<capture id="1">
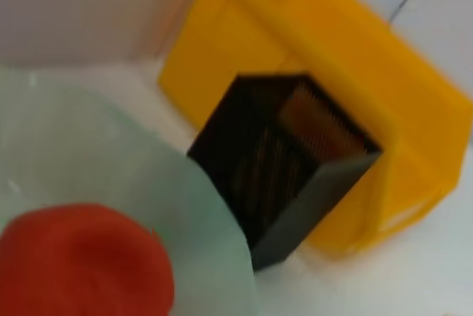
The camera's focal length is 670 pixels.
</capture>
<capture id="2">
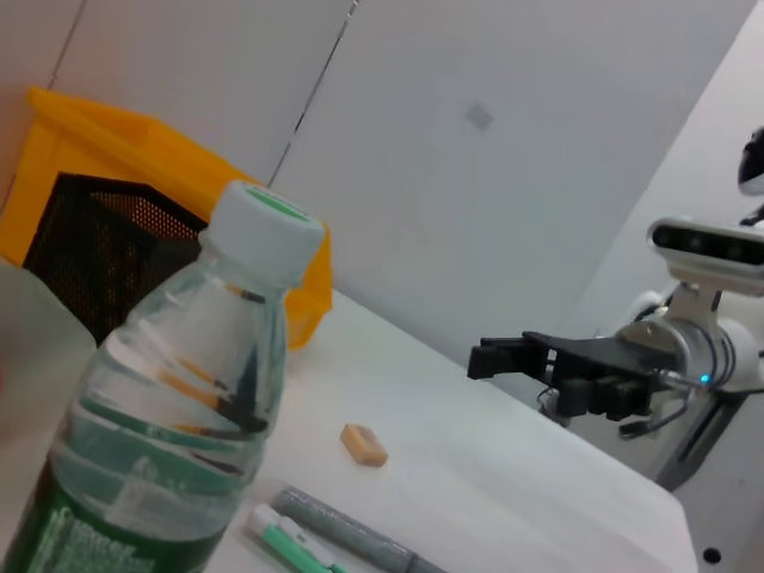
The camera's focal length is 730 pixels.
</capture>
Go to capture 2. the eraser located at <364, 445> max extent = 3.7 cm.
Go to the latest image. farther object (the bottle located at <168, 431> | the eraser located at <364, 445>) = The eraser.
